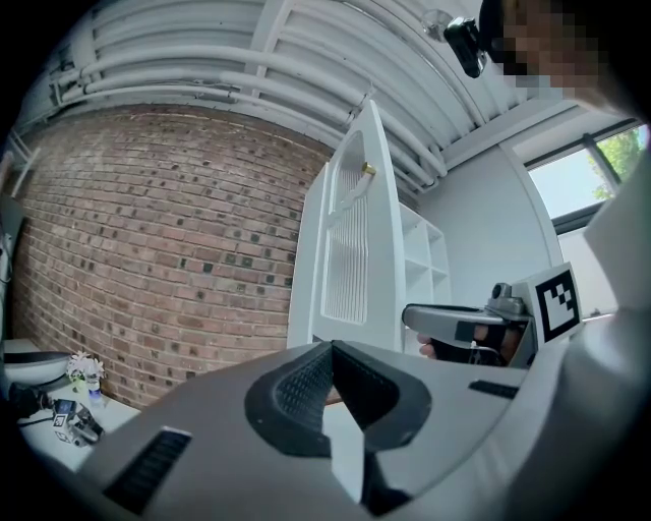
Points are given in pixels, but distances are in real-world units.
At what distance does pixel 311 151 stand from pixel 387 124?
56.3 centimetres

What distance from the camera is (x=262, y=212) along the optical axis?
712mm

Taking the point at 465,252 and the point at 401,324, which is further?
the point at 465,252

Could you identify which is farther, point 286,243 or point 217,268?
point 286,243

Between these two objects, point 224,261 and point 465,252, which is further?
point 465,252

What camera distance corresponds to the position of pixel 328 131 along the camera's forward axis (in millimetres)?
933

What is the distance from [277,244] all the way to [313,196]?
0.282m

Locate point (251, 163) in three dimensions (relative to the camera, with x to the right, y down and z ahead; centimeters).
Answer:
(-42.3, -55.0, 73.3)

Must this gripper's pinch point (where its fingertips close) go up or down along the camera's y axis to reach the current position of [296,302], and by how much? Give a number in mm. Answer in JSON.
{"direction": "down", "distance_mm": 103}

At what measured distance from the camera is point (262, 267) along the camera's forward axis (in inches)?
26.03

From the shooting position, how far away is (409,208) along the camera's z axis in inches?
55.75

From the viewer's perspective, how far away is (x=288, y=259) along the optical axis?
72.5cm

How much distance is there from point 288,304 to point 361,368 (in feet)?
2.160

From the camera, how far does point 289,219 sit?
771mm

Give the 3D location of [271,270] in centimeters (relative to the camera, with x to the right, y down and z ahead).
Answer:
(-25.4, 4.4, 67.6)

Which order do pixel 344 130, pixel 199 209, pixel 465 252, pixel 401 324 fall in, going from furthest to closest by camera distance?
pixel 465 252 > pixel 344 130 > pixel 199 209 > pixel 401 324

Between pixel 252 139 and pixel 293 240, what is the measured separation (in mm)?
724

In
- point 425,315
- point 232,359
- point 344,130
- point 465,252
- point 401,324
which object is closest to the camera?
point 425,315

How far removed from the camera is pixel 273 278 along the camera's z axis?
67.2 cm

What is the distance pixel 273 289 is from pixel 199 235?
40.7 cm

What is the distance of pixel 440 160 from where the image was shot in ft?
3.583

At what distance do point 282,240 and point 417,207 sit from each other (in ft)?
5.075

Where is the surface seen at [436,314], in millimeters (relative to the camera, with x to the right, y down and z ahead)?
(108, 53, 127)

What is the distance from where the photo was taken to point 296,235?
0.770m

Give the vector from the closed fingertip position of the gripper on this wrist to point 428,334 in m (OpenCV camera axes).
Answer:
(0.096, 0.022, 0.022)

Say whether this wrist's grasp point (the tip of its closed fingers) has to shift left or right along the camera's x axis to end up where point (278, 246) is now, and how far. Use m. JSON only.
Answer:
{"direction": "left", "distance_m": 0.240}

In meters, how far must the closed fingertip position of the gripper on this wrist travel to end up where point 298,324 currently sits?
0.425
